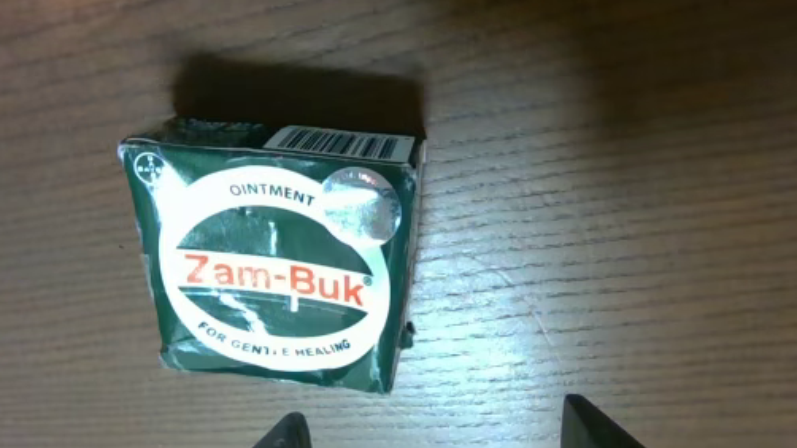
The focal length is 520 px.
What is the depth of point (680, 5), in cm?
10.5
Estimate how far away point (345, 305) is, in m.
0.102
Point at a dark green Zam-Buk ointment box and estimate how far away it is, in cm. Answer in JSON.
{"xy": [277, 210], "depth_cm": 9.5}
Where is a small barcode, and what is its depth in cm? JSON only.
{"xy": [308, 140], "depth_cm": 10.5}
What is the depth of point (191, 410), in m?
0.177
